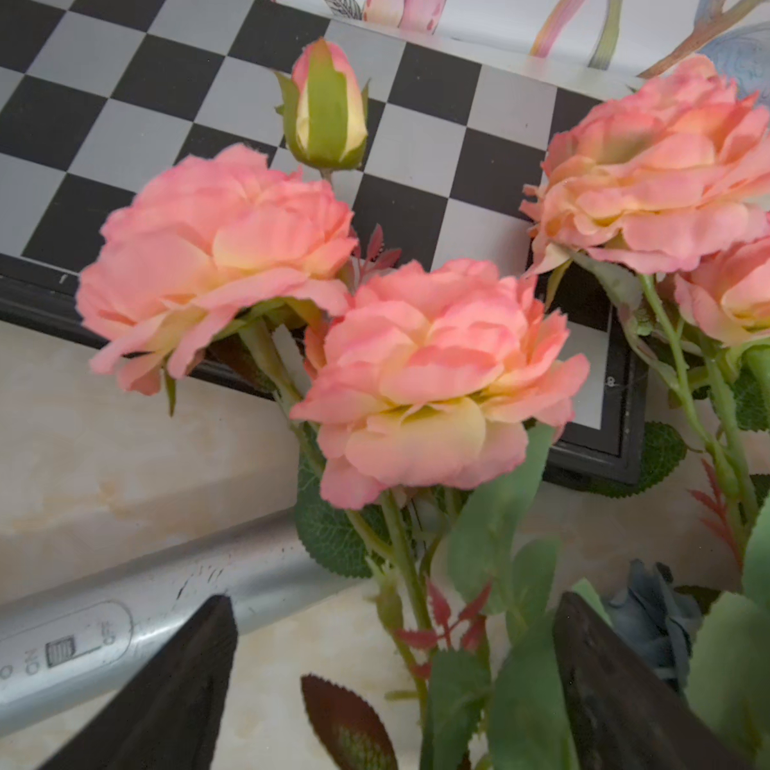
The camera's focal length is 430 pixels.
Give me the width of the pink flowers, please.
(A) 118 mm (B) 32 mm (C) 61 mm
(C)
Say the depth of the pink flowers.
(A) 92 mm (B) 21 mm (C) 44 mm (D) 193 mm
(A)
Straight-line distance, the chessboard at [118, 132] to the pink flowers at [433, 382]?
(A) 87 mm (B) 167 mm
(B)
